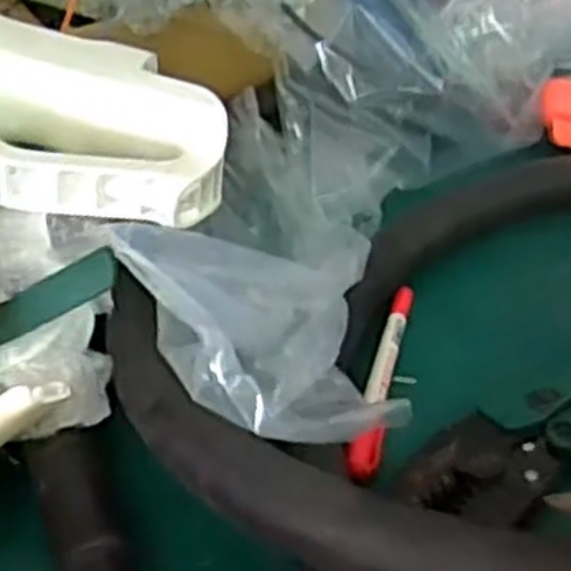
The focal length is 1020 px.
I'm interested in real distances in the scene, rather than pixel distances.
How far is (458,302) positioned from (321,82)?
153 mm

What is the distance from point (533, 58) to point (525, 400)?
0.29 meters

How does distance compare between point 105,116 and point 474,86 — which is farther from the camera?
point 474,86

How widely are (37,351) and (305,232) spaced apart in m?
0.20

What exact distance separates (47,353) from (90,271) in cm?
4.5

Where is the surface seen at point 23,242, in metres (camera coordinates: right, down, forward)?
(-0.131, -0.022, 0.517)

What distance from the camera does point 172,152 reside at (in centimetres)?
51.6

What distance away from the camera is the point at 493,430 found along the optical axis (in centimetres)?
46.8

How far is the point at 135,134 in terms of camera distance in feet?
1.71

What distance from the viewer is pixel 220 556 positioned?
0.45 metres

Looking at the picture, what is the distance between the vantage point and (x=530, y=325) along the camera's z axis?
53.8 cm

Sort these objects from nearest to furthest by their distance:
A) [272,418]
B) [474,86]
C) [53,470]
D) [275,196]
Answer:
[272,418] → [53,470] → [275,196] → [474,86]

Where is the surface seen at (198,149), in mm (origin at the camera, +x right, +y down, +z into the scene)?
(-43, -68, 513)

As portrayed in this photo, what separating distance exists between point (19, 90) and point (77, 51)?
3.9 centimetres

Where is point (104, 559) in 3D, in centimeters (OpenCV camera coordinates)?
(-7.1, 10.8, 41.2)

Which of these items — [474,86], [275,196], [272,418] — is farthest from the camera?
[474,86]

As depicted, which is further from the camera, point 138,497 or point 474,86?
point 474,86

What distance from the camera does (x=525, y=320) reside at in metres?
0.55

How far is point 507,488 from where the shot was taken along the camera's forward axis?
441mm

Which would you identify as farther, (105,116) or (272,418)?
(105,116)

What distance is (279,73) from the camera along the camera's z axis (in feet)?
2.01

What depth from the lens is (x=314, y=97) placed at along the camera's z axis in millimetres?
604

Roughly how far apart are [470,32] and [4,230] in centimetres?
31.7
